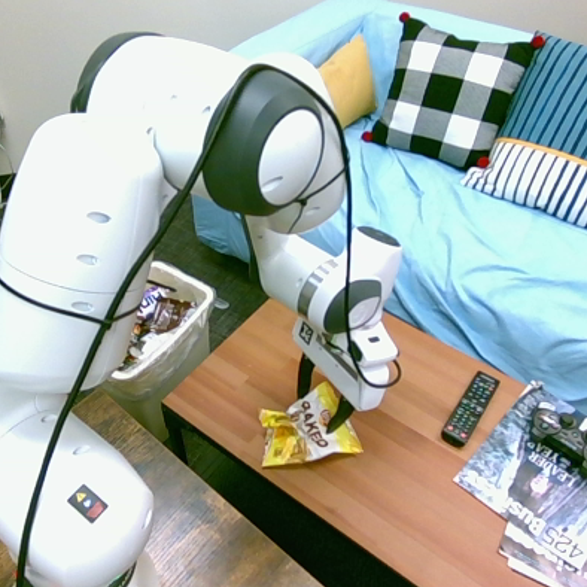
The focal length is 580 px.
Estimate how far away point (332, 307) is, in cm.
75.0
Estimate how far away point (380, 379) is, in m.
0.85
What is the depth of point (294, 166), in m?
0.40
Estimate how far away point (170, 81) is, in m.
0.41
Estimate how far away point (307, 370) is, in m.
0.99
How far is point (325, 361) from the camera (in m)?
0.94
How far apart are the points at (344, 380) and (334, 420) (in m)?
0.09
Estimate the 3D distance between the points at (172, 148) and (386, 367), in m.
0.55
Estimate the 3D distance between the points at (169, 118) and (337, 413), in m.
0.64
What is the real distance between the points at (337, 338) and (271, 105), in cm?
53.5
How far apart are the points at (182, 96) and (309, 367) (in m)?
0.65
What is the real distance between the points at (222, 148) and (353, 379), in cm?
56.6
